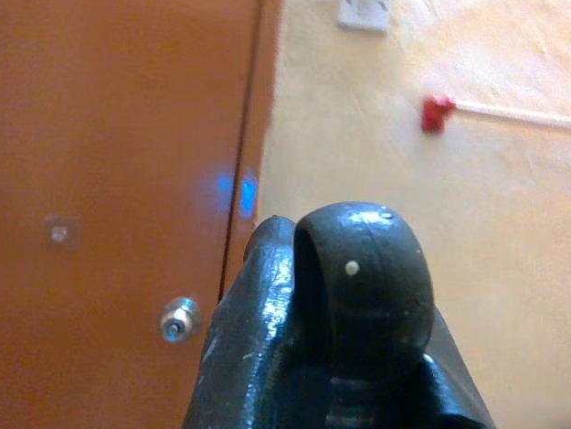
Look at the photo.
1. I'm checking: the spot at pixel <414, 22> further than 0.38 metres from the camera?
Yes
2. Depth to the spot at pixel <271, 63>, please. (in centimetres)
Maybe 57 centimetres.
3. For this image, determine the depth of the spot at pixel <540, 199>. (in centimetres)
The depth is 63 centimetres.
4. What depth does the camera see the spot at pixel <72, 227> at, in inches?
The spot at pixel <72, 227> sits about 22 inches away.
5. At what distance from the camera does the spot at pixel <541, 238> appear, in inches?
The spot at pixel <541, 238> sits about 25 inches away.
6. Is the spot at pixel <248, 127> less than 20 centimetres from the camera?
No
